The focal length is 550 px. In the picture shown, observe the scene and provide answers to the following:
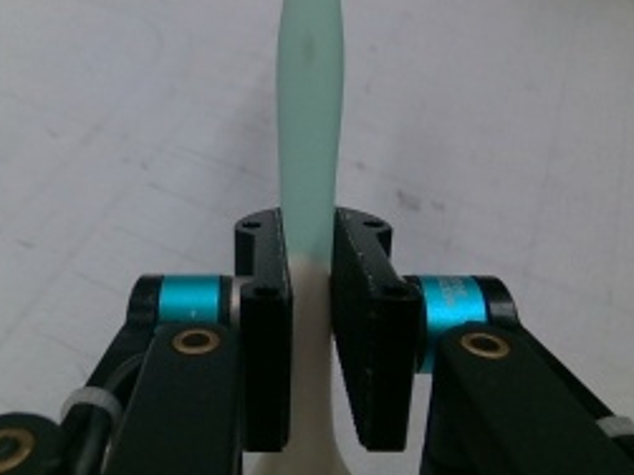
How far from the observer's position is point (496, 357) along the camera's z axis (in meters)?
0.07

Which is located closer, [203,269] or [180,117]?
[203,269]

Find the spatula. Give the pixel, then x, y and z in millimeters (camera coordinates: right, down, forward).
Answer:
(309, 89), at (-2, -34, 126)

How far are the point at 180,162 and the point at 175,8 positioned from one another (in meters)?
0.10

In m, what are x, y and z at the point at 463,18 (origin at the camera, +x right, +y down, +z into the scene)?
(0.066, -0.100, 0.259)

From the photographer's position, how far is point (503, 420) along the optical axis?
2.31 inches

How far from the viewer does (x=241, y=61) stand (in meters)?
0.22

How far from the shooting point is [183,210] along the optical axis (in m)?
0.17

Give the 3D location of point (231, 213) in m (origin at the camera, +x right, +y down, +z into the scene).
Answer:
(-0.028, -0.008, 0.175)

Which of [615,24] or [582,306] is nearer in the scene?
[582,306]

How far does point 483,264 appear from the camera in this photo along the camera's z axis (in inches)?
6.91

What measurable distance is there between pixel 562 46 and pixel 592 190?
0.286ft

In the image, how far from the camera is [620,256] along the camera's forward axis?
7.23 inches

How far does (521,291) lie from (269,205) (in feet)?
0.27

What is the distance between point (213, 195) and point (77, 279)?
2.00 inches

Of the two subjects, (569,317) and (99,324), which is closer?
(99,324)

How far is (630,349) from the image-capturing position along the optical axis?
0.536 ft

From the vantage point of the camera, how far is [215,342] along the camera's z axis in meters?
0.07
